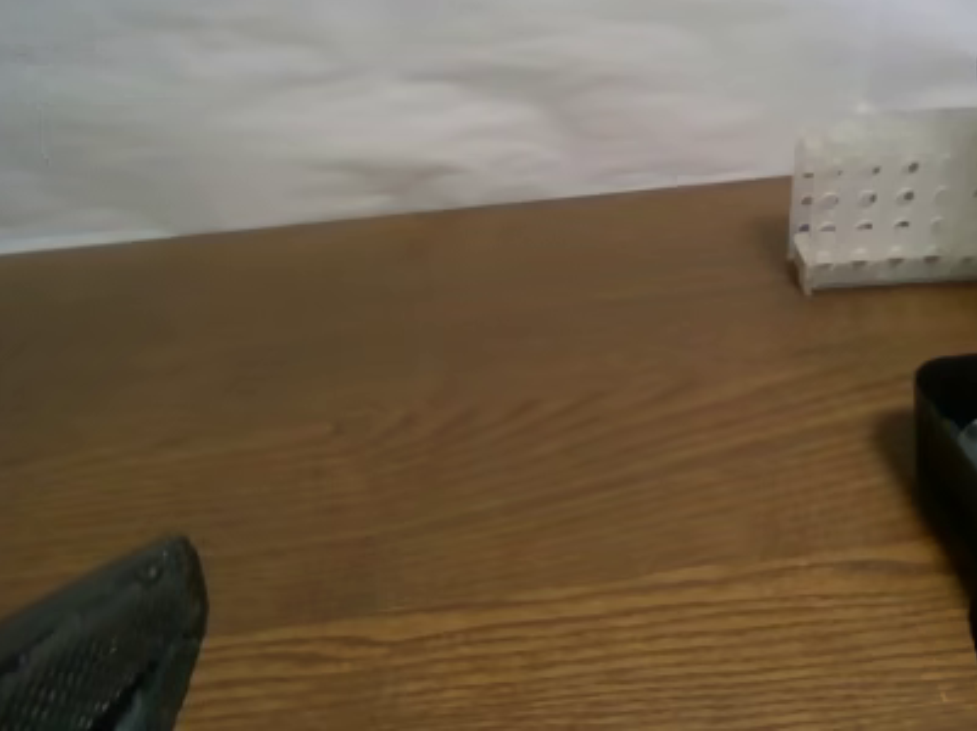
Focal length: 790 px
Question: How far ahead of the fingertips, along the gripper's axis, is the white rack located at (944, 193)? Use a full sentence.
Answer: Along the tool axis, the white rack sits beyond the tool tip by 0.382 m.

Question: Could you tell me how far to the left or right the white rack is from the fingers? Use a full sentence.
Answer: The left/right displacement of the white rack relative to the tool tip is 0.188 m right.

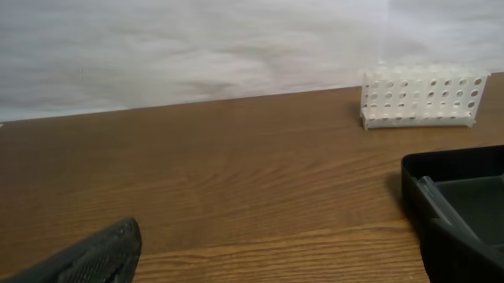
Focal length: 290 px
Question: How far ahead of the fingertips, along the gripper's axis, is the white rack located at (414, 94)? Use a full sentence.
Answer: Along the tool axis, the white rack sits beyond the tool tip by 0.383 m.

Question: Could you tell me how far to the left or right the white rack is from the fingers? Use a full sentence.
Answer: The left/right displacement of the white rack relative to the tool tip is 0.195 m right.

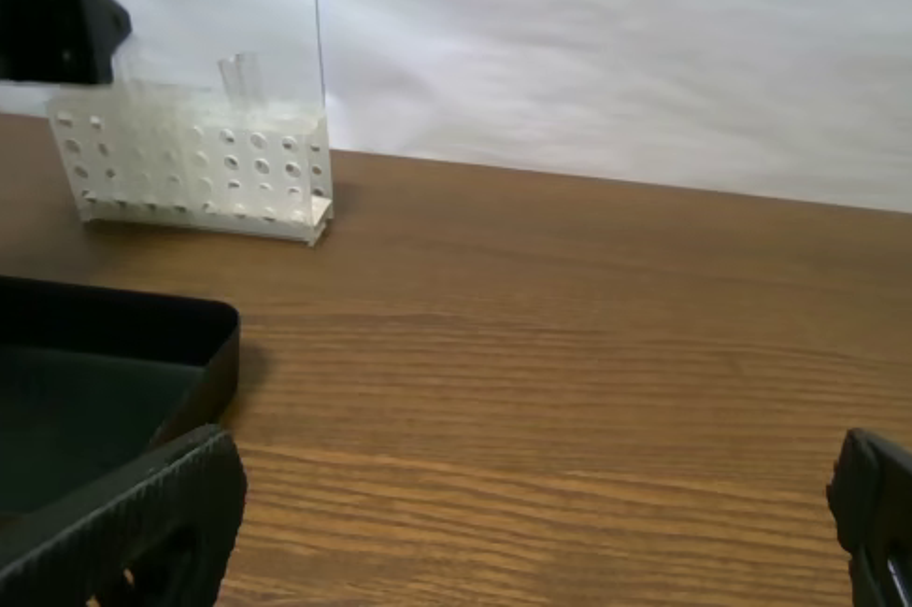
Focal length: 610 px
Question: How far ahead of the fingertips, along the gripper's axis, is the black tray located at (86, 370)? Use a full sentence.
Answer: Along the tool axis, the black tray sits beyond the tool tip by 0.190 m.

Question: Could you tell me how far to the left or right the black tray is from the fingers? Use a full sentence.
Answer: The left/right displacement of the black tray relative to the tool tip is 0.249 m left.

